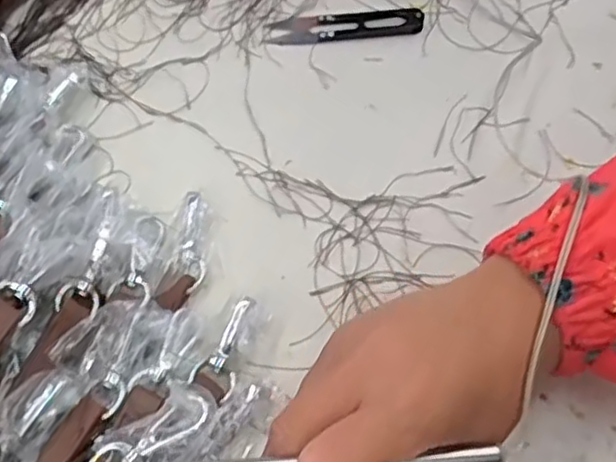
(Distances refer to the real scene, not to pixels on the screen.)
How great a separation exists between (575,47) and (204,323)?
0.948 feet

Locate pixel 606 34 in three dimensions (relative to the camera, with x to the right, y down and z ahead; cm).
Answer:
(19.0, -12.6, 44.0)

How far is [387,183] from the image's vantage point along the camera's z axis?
0.397 metres

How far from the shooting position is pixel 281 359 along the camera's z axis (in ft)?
1.147

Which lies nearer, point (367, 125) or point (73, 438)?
point (73, 438)

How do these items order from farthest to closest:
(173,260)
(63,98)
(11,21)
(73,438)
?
(11,21), (63,98), (173,260), (73,438)

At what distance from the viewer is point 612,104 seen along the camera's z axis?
418 mm

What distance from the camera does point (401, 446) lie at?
0.247 meters

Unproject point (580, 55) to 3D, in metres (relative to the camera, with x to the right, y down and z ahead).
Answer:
(0.171, -0.111, 0.433)

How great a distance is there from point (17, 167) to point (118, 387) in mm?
134

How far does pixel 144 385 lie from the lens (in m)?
0.331

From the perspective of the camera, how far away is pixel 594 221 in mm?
299

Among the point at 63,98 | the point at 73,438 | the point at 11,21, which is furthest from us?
the point at 11,21

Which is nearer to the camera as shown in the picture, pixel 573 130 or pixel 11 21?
pixel 573 130

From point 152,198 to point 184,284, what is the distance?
0.062 meters

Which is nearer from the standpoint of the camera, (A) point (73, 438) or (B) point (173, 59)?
(A) point (73, 438)

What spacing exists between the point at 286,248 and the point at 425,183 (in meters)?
0.089

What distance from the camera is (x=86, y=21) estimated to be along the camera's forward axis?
45.3 centimetres

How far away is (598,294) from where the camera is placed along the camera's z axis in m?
0.292

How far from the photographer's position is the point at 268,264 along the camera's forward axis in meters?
0.373

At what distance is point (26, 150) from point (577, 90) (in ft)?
1.066

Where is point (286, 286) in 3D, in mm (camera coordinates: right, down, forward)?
(-12, 29, 369)

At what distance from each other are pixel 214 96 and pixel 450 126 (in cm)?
14.6
